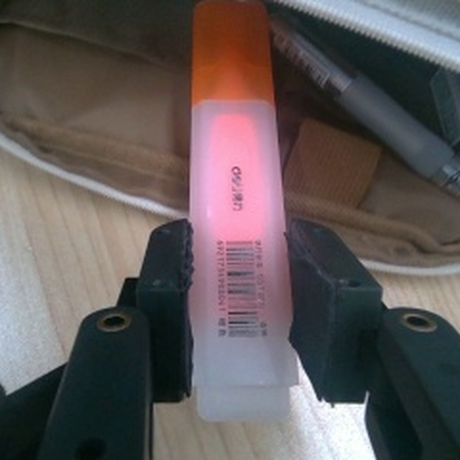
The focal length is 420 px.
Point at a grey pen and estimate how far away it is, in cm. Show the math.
Location: (428, 154)
Endpoints: (364, 123), (386, 97)
Apparent span = √((386 − 364)² + (123 − 97)²) = 34 px
True span ≈ 1.1 cm
Distance from the camera = focal length × true span ÷ apparent span = 420 × 1.1 ÷ 34 = 13.6 cm
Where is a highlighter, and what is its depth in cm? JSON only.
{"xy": [244, 357], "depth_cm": 8.1}
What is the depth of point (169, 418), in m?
0.12
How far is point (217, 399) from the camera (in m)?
0.08
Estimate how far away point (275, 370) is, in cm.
8.1
